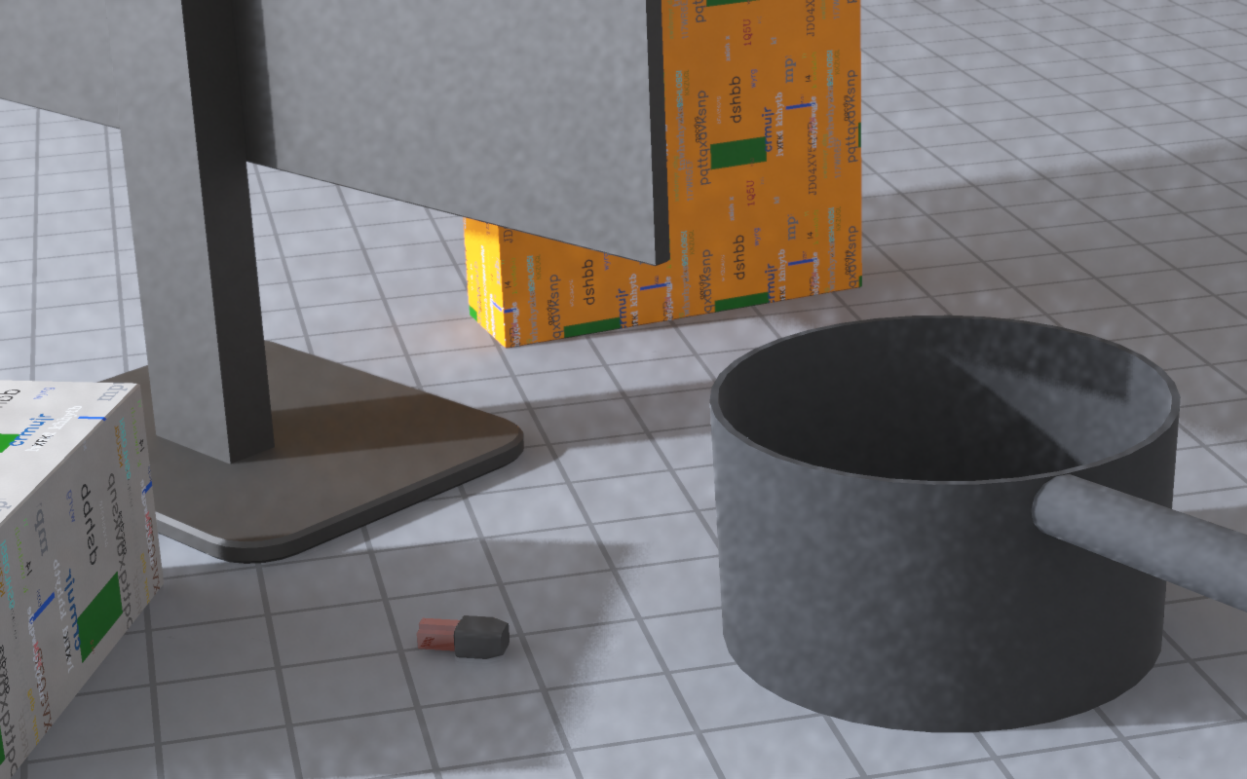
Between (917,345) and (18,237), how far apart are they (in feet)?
2.228

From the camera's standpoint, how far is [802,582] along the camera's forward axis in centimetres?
84.0

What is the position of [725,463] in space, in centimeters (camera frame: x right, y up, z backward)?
(3.6, -2.6, -86.4)

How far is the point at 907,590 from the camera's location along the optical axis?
2.692ft

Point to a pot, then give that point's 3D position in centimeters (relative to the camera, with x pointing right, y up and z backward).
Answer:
[953,557], at (11.1, -5.7, -81.3)

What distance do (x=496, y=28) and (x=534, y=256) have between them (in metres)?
0.314

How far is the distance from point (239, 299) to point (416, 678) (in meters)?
0.233

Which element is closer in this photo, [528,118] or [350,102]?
[528,118]

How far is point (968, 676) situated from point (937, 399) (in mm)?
168

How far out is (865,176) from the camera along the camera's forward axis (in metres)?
1.486

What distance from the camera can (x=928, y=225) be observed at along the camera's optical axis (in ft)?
4.554

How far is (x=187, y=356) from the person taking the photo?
1067mm

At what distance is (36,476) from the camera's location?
86.0 centimetres

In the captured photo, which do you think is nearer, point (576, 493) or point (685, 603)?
point (685, 603)

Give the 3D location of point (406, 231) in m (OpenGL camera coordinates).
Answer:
(-0.127, 0.093, -1.418)

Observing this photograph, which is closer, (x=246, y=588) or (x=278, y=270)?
(x=246, y=588)

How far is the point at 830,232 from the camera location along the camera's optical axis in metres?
1.271

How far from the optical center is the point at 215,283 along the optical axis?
103.9 cm
